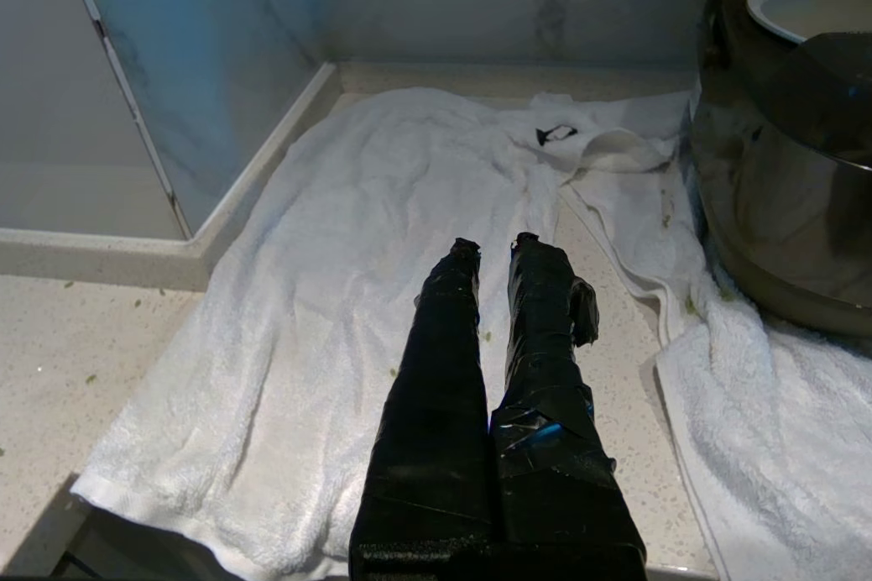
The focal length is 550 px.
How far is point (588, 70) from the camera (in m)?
0.71
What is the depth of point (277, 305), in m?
0.46
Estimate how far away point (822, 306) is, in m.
0.35
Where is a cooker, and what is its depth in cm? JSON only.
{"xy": [822, 169], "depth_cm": 31.0}
